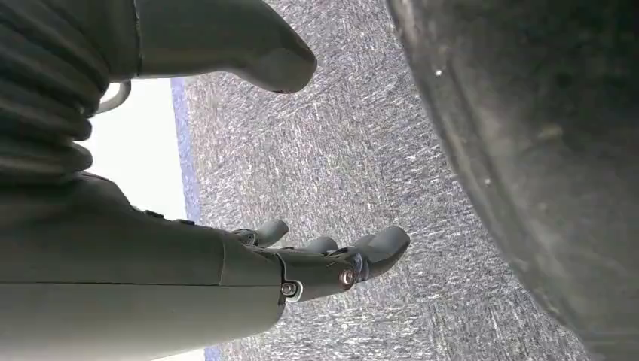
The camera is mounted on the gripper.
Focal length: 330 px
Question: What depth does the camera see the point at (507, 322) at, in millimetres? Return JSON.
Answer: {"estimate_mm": 548}

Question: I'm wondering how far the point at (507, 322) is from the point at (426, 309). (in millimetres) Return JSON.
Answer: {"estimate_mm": 144}

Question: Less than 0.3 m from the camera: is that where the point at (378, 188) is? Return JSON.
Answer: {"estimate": false}

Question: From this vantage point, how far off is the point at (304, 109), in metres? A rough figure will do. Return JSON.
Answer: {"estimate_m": 0.88}

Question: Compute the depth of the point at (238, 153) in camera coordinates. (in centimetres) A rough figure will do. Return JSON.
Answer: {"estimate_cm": 108}

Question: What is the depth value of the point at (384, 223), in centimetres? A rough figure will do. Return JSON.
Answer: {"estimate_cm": 71}

